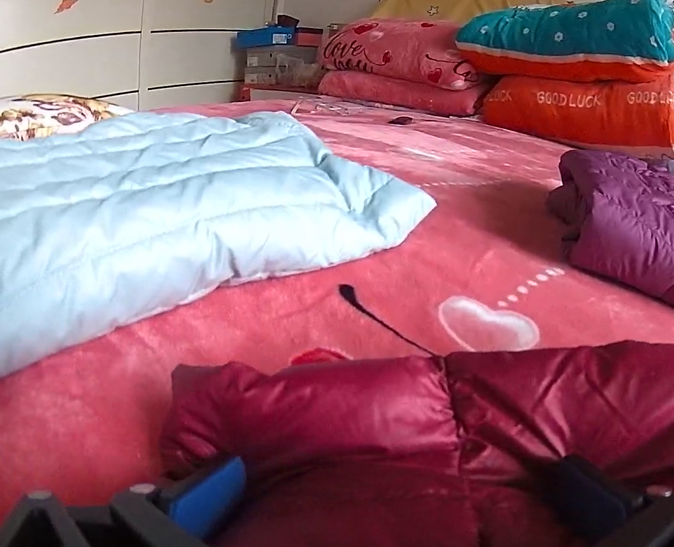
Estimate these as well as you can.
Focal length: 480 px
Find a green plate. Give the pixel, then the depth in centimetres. I don't see the green plate anywhere in the frame.
